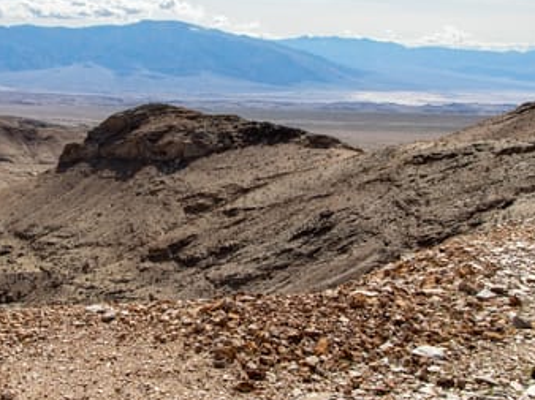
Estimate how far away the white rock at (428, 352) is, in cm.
746.9
